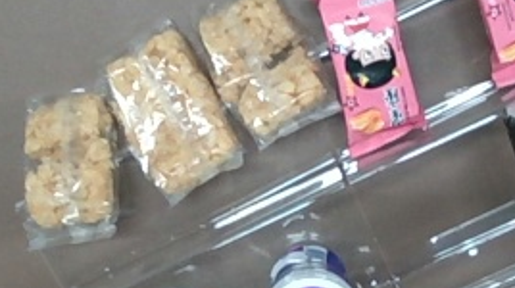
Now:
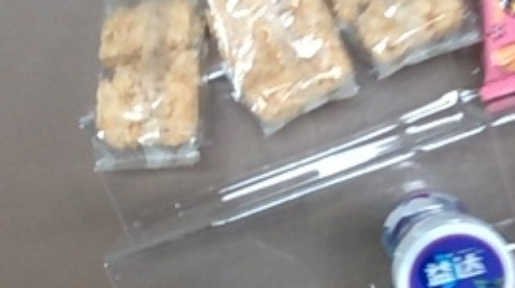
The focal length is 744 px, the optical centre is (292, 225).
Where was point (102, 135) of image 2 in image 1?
[33, 218]
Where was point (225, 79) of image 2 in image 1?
[135, 160]
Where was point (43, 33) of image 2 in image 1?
out of view
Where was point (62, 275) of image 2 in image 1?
out of view
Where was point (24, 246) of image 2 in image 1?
out of view
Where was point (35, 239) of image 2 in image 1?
out of view
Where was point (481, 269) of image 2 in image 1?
out of view
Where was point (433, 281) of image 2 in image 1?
out of view
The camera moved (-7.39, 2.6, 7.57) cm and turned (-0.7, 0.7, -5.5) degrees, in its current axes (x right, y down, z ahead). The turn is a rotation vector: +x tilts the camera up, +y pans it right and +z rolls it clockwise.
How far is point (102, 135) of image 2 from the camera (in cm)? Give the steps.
Same point in image 1: (33, 218)
Lens distortion: small
Corrected for the turn = (33, 218) rotated by (0.7, -0.7, 5.5) degrees = (25, 184)
Disparity in x = 25 - 102 = -77 px
Pixels from centre = 25 - 292 = -267 px
Depth = (focal length × move right - pixels from centre × move ahead) / disparity = (744 × (-7.39) - (-267) × 7.57) / (-77) = (-5498.16 - (-2021.19)) / (-77) = -3476.97 / (-77) = 45.2 cm
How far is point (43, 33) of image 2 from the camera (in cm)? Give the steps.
Same point in image 1: out of view, so can't triangulate
Depth by eye ≈ 48.6 cm
